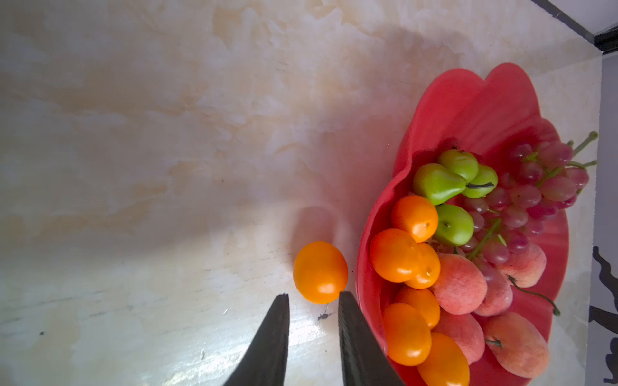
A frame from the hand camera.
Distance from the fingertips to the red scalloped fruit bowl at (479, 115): 194 millimeters.
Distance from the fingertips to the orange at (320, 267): 27 millimeters.
